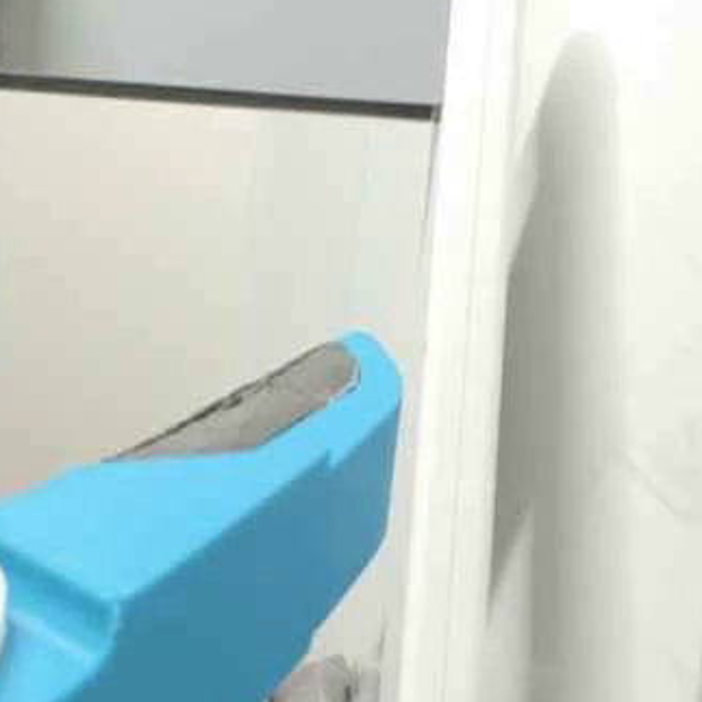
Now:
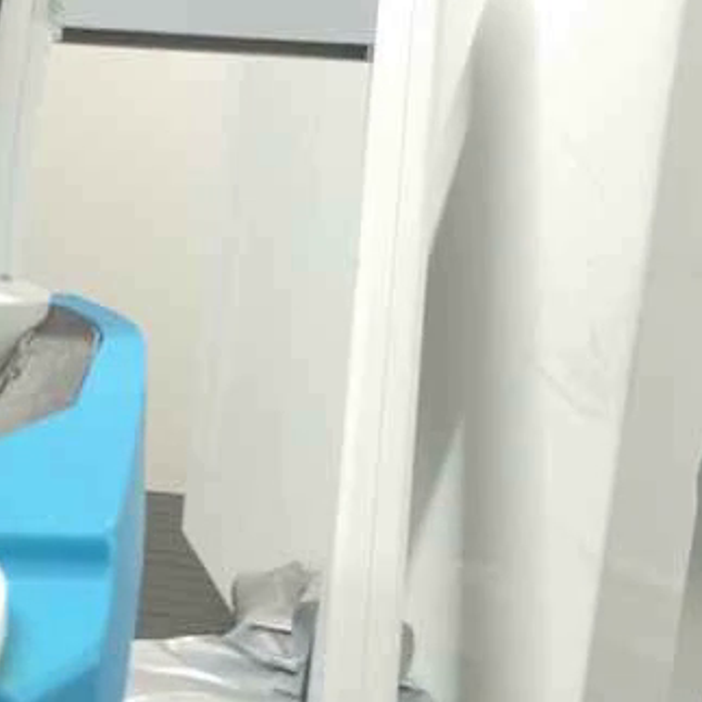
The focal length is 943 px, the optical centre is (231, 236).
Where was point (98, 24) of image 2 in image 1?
[143, 77]
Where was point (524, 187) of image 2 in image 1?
[603, 258]
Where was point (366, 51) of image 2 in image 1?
[432, 111]
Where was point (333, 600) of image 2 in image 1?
out of view
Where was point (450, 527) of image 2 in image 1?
[515, 627]
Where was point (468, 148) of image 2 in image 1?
[535, 212]
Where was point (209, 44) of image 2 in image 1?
[261, 99]
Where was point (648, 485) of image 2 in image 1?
out of view
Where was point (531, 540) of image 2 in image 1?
[614, 651]
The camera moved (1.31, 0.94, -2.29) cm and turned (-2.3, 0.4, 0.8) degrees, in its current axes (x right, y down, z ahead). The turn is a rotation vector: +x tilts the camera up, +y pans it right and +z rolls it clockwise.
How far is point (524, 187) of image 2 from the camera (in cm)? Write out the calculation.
Same point in image 1: (603, 258)
Lens distortion: small
Without the rotation = (603, 258) rotated by (2.3, -0.4, -0.8) degrees = (595, 215)
Disparity in x = 595 - 524 = 71 px
Pixels from centre = 595 - 231 = 364 px
Depth = (focal length · move right - pixels from centre · move ahead) / disparity = (943 · 1.31 - 364 · (-2.29)) / 71 = (1235.33 - (-833.56)) / 71 = 2068.89 / 71 = 29.1 cm
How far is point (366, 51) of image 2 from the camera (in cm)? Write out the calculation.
Same point in image 1: (432, 111)
Lens distortion: small
Without the rotation = (432, 111) rotated by (2.3, -0.4, -0.8) degrees = (424, 70)
Disparity in x = 424 - 366 = 58 px
Pixels from centre = 424 - 231 = 193 px
Depth = (focal length · move right - pixels from centre · move ahead) / disparity = (943 · 1.31 - 193 · (-2.29)) / 58 = (1235.33 - (-441.97)) / 58 = 1677.3 / 58 = 28.9 cm
